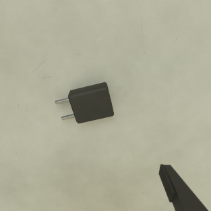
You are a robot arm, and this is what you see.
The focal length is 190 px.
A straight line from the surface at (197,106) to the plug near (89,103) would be 4.6 inches long.
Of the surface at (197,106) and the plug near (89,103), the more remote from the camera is the surface at (197,106).
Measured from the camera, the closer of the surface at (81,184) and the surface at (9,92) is the surface at (9,92).
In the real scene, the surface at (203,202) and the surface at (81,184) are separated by 7.0 inches, point to point.
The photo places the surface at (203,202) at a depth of 10.9 inches.
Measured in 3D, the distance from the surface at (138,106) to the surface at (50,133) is 4.1 inches.
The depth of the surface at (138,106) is 8.0 inches.
